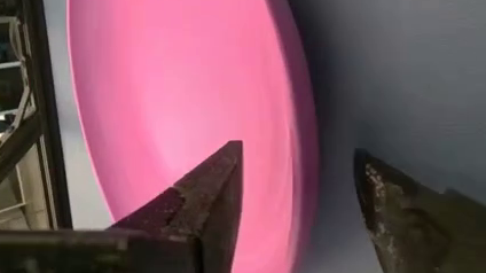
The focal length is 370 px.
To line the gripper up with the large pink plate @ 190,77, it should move 40 millimeters to the left and 4 millimeters up.
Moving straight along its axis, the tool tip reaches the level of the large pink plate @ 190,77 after 60 millimeters.
